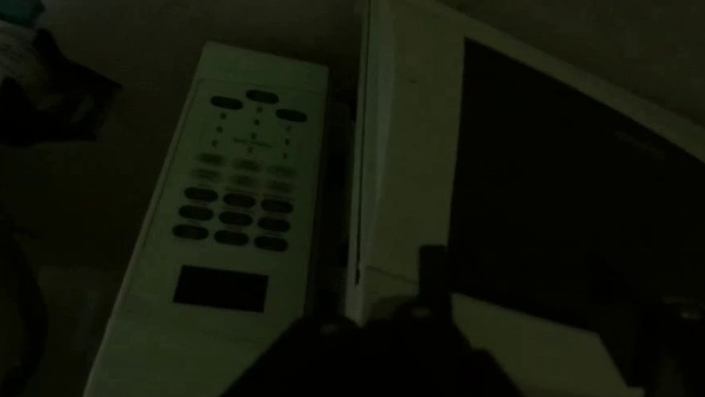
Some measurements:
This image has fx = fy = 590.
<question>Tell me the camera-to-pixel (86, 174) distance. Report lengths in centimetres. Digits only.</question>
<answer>52.5</answer>
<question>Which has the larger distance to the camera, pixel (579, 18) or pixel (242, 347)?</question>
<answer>pixel (579, 18)</answer>
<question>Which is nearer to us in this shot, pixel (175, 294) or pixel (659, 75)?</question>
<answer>pixel (175, 294)</answer>
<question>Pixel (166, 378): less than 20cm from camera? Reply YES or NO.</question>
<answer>NO</answer>
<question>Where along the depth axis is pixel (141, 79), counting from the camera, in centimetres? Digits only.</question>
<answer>44.8</answer>
